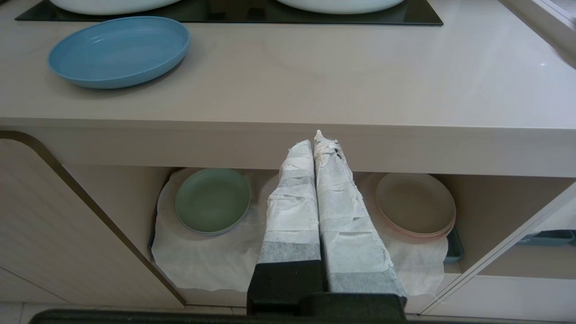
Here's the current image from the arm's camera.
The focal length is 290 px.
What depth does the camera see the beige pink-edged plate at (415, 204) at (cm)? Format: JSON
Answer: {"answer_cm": 72.3}
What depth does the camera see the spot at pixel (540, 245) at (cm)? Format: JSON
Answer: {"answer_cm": 75.9}
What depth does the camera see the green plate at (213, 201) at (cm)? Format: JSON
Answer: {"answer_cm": 75.8}
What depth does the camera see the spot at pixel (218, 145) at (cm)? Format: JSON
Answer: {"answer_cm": 36.1}
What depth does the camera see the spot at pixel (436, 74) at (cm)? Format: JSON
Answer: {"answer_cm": 39.7}
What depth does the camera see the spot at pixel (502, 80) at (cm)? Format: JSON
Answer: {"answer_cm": 38.8}
